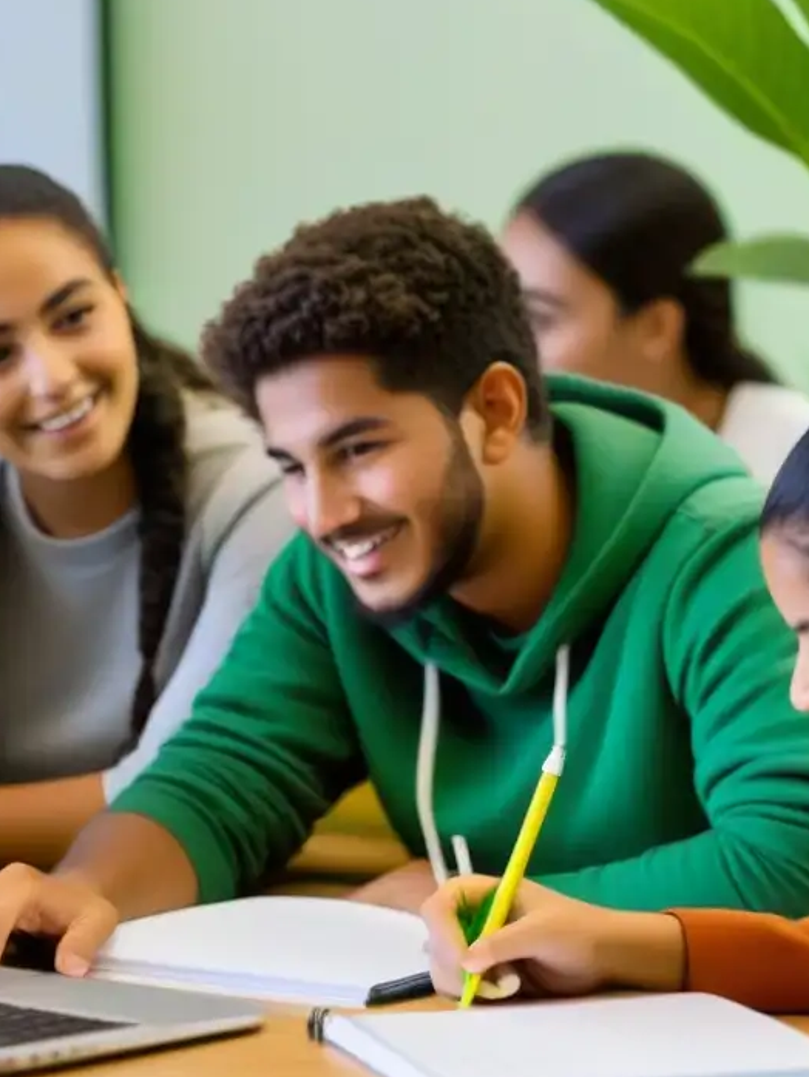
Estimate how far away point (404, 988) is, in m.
2.086
